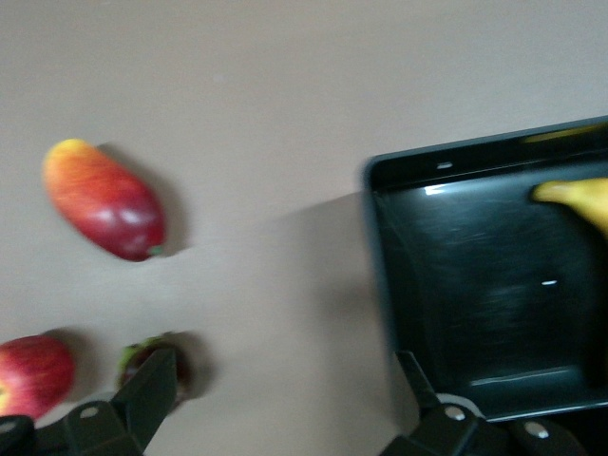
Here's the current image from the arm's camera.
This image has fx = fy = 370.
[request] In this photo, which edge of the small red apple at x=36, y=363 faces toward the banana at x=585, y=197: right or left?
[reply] Right
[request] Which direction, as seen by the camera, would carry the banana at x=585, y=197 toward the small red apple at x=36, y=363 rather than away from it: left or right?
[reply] Left
